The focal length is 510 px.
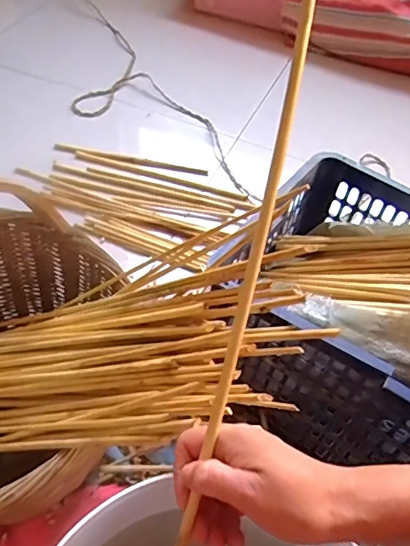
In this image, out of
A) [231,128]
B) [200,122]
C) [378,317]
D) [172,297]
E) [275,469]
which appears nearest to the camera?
[275,469]

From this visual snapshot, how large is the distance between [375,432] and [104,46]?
1343 mm

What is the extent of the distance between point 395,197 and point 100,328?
48.1 centimetres

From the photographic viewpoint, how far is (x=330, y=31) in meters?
1.483

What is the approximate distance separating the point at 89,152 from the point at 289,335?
0.831 metres

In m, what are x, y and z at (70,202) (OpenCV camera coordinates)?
(-0.286, -0.150, 1.082)

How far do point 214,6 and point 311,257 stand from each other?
1219mm

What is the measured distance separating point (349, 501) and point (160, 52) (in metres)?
1.669

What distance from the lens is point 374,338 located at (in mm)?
598

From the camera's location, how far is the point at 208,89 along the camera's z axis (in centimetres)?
174.2

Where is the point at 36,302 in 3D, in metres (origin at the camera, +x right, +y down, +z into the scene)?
(-0.275, 0.049, 0.827)

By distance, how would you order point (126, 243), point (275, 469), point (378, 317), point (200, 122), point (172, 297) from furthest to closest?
point (200, 122)
point (126, 243)
point (378, 317)
point (172, 297)
point (275, 469)

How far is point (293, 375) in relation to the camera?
667 millimetres

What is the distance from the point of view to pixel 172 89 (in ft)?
5.849

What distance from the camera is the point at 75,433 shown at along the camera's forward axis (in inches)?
19.38

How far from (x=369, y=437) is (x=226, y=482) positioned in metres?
0.390

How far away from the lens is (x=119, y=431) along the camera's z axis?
459mm

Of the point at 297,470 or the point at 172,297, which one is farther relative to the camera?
the point at 172,297

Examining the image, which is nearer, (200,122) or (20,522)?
(20,522)

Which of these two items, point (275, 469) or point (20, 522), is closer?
point (275, 469)

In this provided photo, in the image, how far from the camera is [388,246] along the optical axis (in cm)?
71.2

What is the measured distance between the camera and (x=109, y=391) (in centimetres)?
52.2

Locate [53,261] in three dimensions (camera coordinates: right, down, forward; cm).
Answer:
(-22.9, -1.7, 76.4)
